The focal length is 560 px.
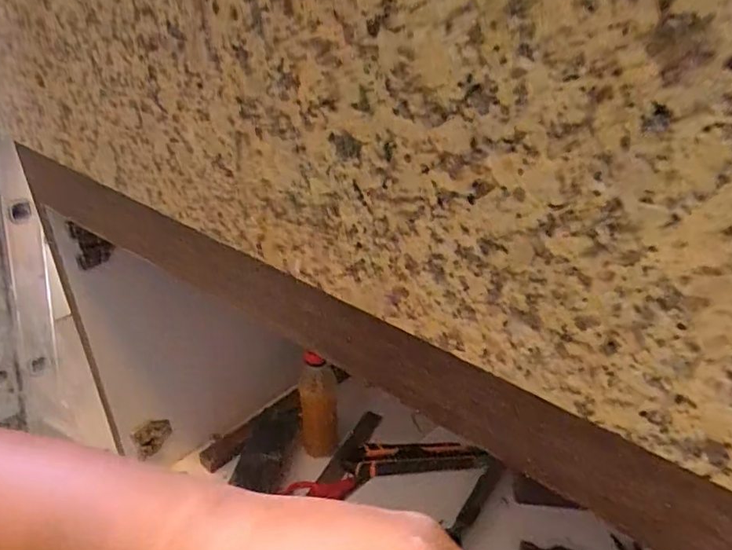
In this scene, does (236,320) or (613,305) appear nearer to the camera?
(613,305)

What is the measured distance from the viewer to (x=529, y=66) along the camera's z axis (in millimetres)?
144

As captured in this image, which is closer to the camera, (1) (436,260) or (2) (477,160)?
(2) (477,160)

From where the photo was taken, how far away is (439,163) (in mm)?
175

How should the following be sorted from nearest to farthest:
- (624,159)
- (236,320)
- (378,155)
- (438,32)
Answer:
(624,159) → (438,32) → (378,155) → (236,320)

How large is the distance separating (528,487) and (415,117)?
1.968 feet

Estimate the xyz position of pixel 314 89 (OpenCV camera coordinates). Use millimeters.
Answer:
(-18, -65, 198)

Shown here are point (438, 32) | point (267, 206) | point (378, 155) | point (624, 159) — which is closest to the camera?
point (624, 159)

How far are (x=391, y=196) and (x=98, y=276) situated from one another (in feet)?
2.48

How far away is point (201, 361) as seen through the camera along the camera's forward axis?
3.172ft

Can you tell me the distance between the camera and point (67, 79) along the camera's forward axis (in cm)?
32.7

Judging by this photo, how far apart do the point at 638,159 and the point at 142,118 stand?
0.24 meters

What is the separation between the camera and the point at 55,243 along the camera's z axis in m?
0.55

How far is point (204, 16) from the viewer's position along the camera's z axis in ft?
0.73

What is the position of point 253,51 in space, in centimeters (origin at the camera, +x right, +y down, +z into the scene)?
(-4.2, -8.4, 21.1)

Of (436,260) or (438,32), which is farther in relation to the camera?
(436,260)

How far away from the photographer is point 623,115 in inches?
5.24

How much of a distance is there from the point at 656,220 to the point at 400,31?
89mm

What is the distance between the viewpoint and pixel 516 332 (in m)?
0.18

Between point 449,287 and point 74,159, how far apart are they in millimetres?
293

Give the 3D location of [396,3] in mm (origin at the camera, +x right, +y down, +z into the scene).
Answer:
(9, -78, 162)

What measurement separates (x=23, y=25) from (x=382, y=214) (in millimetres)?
280

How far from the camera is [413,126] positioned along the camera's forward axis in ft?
0.57
